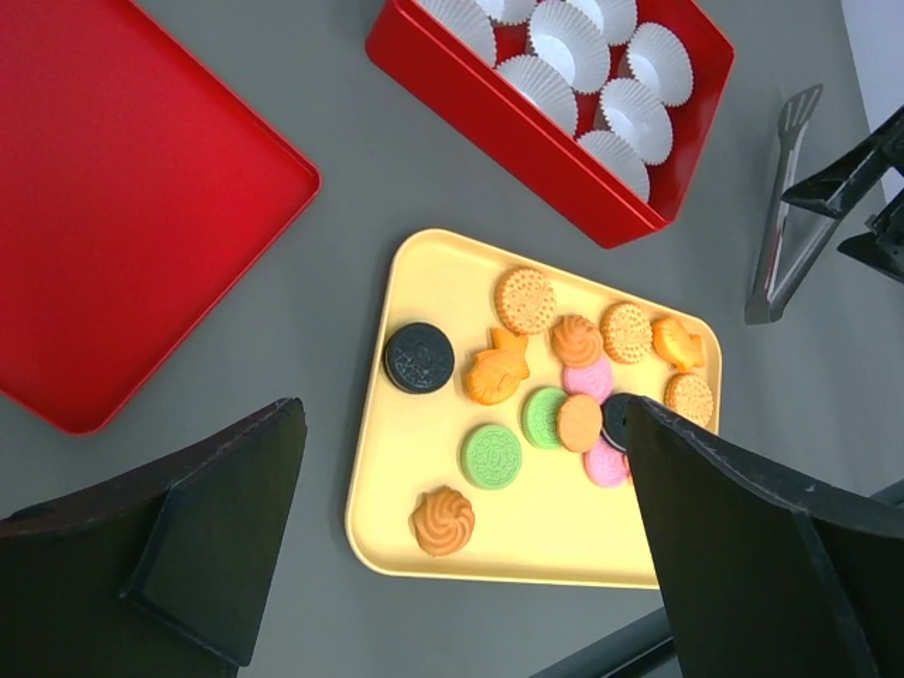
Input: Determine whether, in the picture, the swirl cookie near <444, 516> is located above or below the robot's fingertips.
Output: Below
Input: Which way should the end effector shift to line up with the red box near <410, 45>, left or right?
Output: left
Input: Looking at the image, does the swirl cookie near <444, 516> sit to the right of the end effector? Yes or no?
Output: No
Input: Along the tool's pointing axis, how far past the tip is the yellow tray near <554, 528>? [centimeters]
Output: 7.0
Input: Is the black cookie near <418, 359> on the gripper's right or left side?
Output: left
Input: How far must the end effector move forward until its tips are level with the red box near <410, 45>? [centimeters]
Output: 28.4
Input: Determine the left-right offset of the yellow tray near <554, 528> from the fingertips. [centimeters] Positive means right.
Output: 6.7
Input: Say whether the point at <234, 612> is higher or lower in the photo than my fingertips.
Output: Lower
